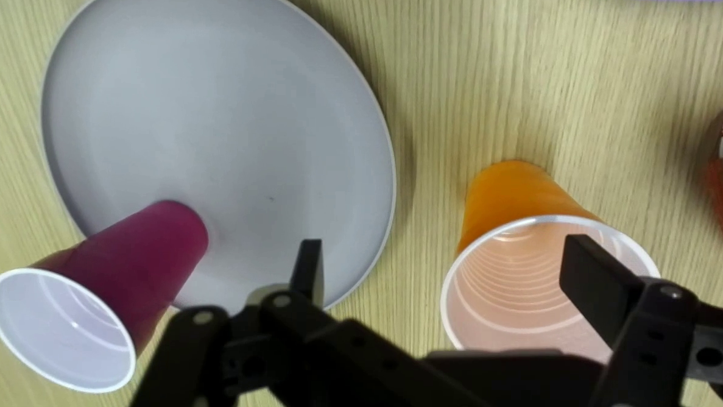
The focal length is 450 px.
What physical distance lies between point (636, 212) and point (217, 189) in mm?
292

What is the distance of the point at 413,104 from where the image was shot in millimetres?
290

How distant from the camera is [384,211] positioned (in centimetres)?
31.3

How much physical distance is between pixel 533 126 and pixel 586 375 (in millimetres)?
218

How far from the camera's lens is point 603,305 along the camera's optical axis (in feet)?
0.44

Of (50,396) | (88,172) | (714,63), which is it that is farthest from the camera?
(50,396)

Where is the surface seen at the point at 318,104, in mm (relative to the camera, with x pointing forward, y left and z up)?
(295, 28, 65)

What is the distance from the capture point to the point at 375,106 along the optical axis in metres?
0.29

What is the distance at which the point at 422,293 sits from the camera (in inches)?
13.64

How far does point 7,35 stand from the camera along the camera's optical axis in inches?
12.63

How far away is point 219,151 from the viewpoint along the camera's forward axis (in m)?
0.32

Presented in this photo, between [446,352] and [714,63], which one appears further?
[714,63]

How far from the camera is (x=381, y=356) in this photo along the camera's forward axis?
8.8 cm

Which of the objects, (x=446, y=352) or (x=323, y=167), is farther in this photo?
(x=323, y=167)

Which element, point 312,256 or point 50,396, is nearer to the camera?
point 312,256

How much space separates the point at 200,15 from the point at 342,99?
10.5 centimetres

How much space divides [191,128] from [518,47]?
225 mm

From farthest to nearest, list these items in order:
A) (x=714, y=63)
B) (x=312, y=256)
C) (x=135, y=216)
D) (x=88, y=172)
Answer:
(x=88, y=172), (x=135, y=216), (x=714, y=63), (x=312, y=256)

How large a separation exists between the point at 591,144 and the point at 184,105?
0.27 meters

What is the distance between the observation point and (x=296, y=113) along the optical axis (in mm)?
301

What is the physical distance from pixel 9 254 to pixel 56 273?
23.6cm

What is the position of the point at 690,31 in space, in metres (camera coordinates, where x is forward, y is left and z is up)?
(0.248, -0.180, 0.094)

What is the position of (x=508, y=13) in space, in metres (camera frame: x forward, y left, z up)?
(0.260, -0.085, 0.110)
